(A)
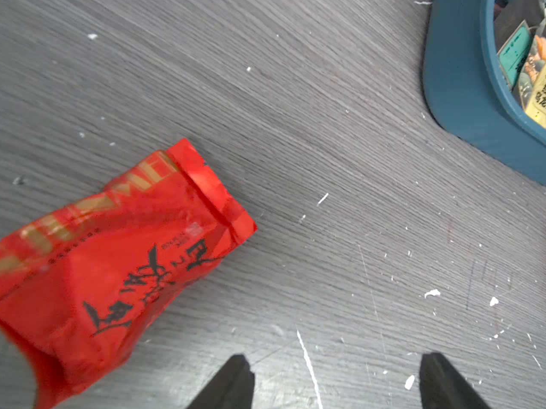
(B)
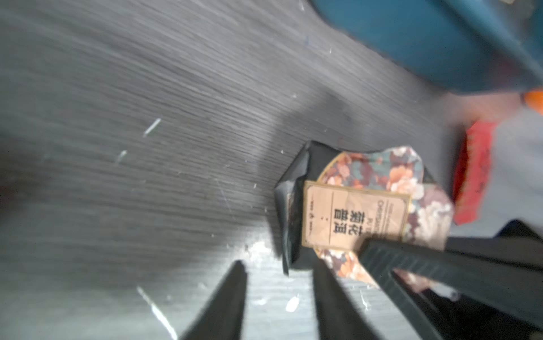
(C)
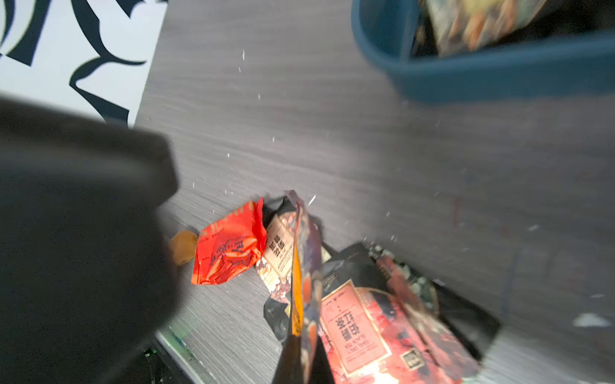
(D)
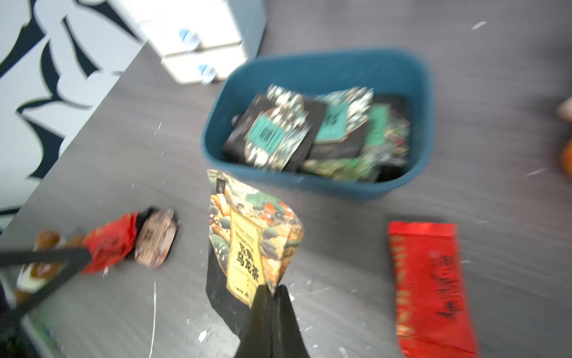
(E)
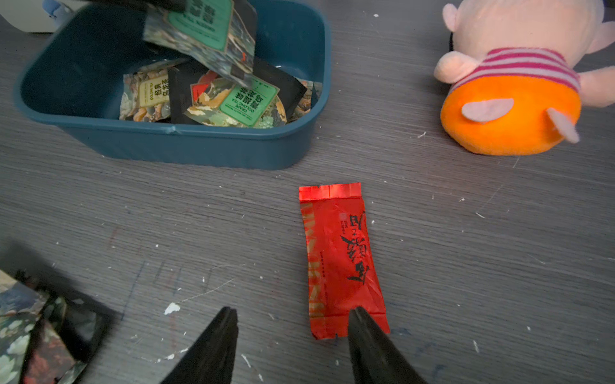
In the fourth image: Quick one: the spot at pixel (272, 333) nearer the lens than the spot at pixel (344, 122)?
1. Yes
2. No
1
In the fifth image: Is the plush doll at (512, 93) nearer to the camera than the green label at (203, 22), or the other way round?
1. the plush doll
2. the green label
2
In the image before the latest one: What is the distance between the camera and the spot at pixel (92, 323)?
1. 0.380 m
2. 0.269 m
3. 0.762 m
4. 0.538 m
2
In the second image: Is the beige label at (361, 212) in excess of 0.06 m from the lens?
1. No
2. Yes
2
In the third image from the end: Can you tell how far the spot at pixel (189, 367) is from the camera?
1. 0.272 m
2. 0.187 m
1
